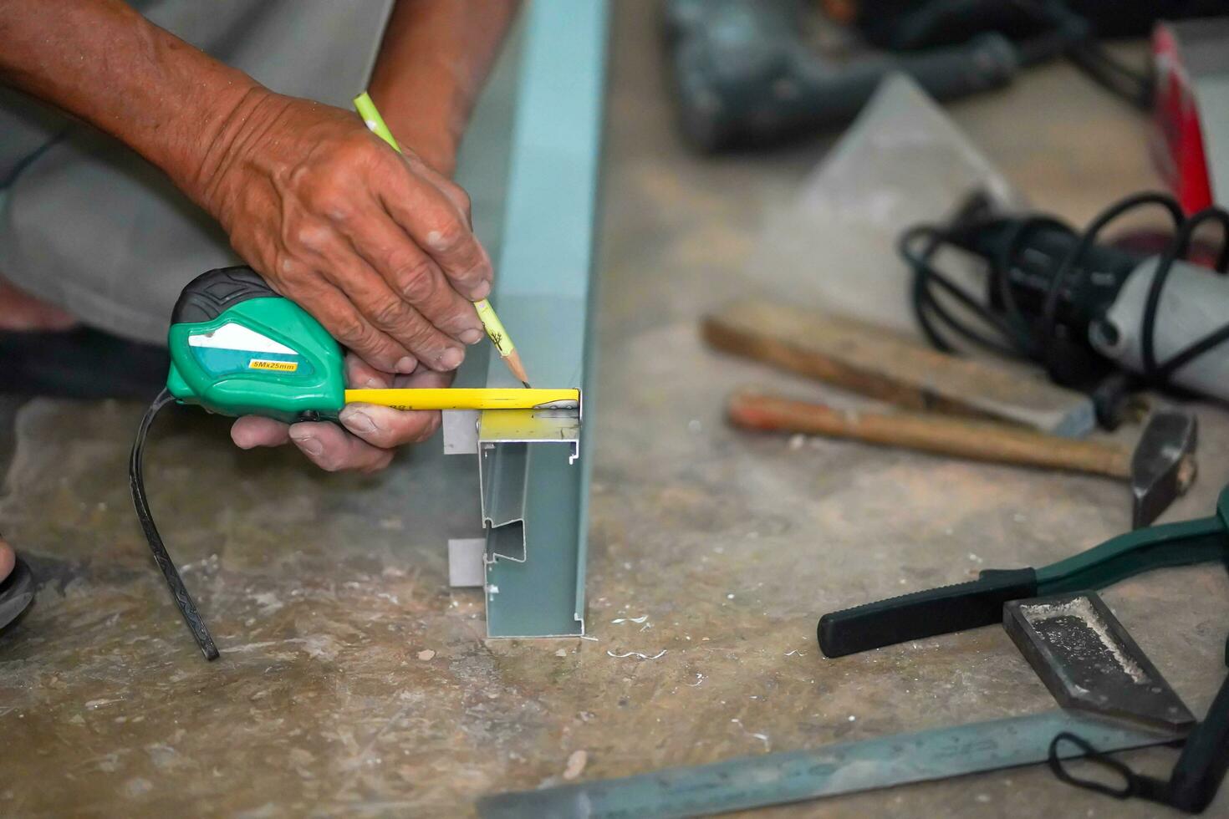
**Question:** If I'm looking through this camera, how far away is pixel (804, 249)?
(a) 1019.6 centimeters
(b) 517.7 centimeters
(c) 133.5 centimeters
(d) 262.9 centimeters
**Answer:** c

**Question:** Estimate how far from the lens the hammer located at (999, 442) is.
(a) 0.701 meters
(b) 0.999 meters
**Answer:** b

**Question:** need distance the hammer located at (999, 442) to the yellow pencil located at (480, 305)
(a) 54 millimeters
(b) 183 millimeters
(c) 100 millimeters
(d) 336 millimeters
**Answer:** d

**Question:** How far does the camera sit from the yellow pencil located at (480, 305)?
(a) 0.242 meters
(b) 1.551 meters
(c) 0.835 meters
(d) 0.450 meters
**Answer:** c

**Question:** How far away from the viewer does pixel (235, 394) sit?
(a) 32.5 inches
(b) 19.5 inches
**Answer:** a

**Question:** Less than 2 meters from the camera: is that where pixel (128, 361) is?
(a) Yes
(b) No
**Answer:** a

